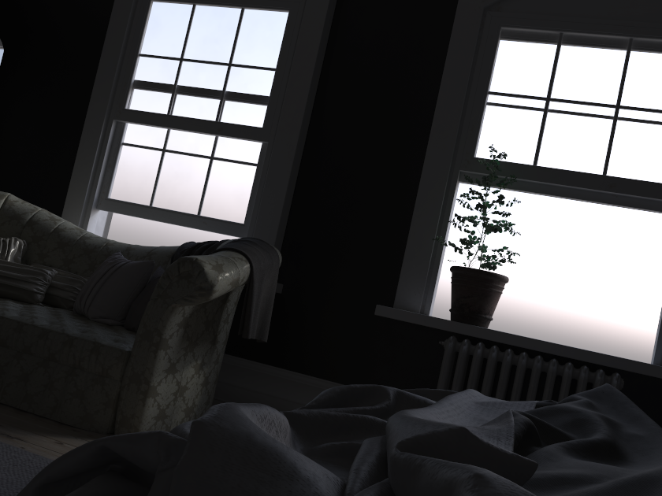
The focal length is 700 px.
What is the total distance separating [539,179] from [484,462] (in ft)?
13.1

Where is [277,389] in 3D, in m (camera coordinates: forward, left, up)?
(4.91, 0.38, -1.00)

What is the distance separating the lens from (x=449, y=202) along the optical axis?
4.63 metres

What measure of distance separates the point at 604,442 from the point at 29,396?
3040 mm

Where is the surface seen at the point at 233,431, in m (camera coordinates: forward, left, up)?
(0.74, 0.10, -0.20)

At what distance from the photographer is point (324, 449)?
104cm

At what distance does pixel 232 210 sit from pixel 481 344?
2.09 meters

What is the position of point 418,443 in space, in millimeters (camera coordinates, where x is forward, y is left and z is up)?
(697, -87, -196)

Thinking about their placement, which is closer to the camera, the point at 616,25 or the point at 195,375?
the point at 195,375

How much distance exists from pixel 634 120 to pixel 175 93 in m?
3.30

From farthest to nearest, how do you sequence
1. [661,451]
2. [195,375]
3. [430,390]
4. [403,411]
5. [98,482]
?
1. [195,375]
2. [430,390]
3. [661,451]
4. [403,411]
5. [98,482]

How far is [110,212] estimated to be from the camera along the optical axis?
5929 millimetres

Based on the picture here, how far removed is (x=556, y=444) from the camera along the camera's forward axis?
1227mm

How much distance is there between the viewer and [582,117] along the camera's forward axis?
14.7 feet

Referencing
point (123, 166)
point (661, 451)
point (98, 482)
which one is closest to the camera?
point (98, 482)

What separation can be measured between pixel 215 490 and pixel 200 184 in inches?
189

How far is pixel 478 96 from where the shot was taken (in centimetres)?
467

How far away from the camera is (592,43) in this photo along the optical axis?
4515 millimetres

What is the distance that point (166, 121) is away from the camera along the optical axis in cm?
539

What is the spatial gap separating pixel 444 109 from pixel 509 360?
5.67 ft

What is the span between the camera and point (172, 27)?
5.52 m

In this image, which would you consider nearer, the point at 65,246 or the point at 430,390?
the point at 430,390

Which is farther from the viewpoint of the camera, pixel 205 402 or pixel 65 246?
pixel 65 246
